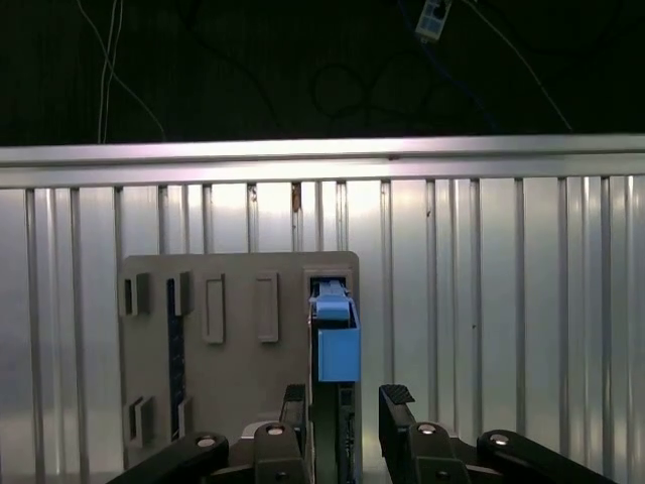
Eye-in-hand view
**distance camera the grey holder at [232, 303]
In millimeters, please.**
349 millimeters

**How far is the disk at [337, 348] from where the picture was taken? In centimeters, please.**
20 centimeters

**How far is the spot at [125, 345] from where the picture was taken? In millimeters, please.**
352 millimeters

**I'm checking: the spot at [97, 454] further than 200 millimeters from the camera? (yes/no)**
yes

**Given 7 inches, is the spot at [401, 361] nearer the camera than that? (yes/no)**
no

